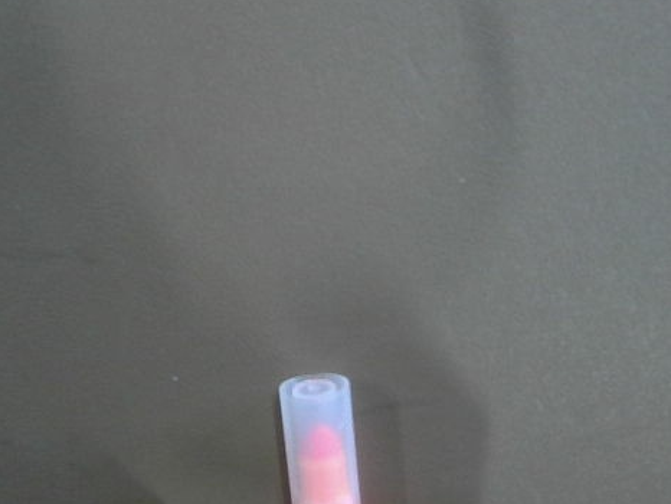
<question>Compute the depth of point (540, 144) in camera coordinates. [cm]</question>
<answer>14.8 centimetres.</answer>
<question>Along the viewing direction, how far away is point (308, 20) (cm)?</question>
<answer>14.2 centimetres.</answer>
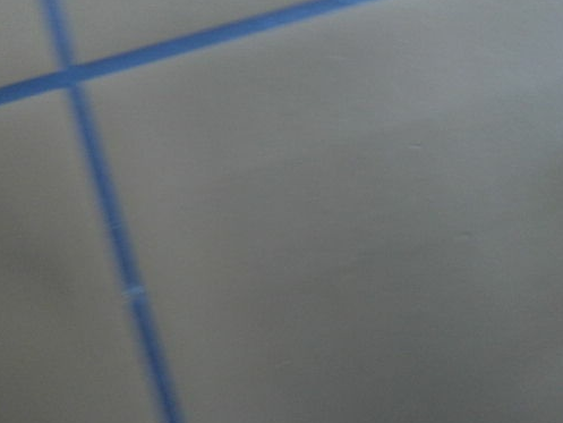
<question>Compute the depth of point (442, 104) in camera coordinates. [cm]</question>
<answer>30.2 centimetres.</answer>
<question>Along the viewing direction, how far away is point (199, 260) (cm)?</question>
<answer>29.7 centimetres.</answer>
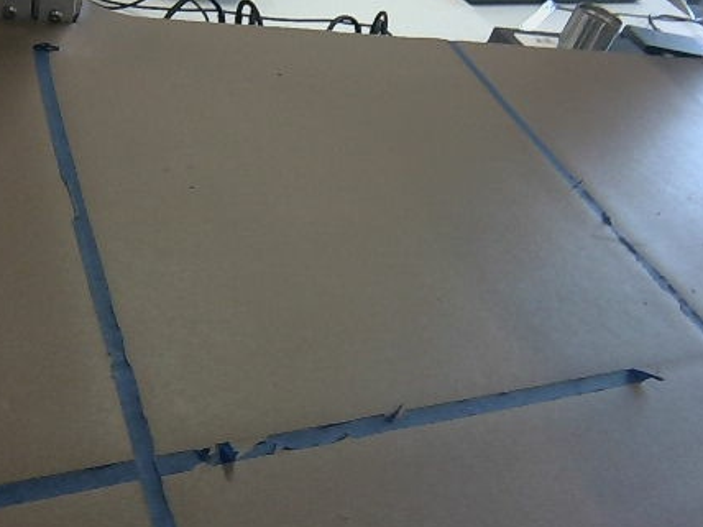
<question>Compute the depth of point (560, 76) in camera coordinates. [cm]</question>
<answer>78.4 centimetres.</answer>
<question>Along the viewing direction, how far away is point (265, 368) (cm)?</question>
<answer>39.7 centimetres.</answer>
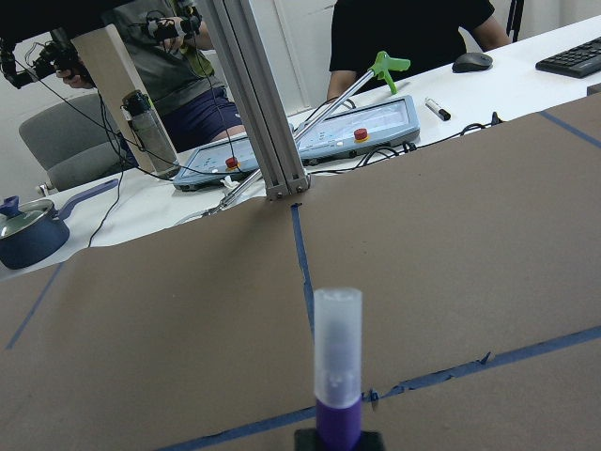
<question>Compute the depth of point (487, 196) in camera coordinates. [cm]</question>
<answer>52.8 centimetres.</answer>
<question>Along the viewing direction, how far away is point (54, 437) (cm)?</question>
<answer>41.3 centimetres.</answer>
